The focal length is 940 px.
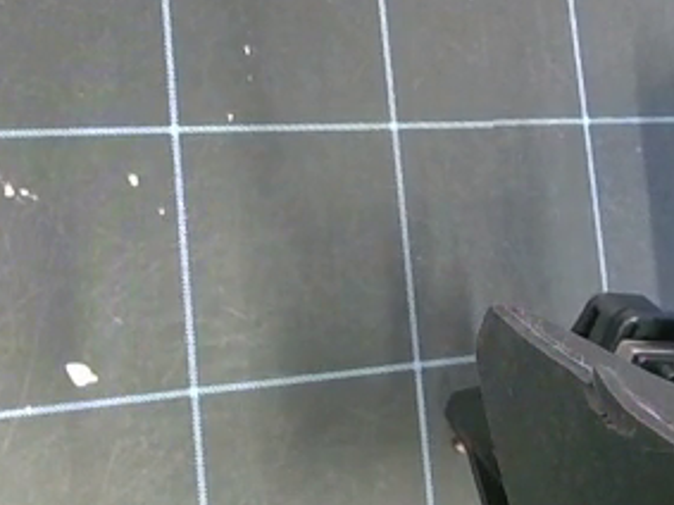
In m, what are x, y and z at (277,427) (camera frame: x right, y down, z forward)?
(-0.025, 0.072, 0.392)

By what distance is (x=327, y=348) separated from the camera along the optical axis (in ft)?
1.328

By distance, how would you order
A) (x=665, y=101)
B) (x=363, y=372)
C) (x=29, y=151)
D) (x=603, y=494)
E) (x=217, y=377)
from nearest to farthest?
(x=603, y=494), (x=29, y=151), (x=217, y=377), (x=363, y=372), (x=665, y=101)

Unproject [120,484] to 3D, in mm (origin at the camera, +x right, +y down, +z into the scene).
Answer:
(-85, 91, 362)

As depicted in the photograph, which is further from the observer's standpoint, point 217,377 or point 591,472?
point 217,377

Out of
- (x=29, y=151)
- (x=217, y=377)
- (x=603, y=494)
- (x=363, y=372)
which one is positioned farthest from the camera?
(x=363, y=372)

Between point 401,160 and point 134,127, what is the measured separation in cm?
12.4

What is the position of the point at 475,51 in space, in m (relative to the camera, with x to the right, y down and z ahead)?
(0.065, -0.096, 0.451)

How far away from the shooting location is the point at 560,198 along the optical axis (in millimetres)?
465

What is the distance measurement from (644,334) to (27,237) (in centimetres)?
22.2

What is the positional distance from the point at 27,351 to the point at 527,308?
0.231m

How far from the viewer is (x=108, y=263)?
0.366 metres

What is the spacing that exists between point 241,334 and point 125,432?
62mm

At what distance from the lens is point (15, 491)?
0.344 m

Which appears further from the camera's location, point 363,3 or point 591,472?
point 363,3

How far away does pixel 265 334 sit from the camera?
1.289ft

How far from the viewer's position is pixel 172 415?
373mm

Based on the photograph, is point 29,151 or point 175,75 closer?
point 29,151

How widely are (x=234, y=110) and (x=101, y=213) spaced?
73 mm

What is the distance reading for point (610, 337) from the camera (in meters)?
0.303

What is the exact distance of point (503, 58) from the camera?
45.8 centimetres

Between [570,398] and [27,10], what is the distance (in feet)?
1.005

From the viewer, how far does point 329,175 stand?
16.21 inches
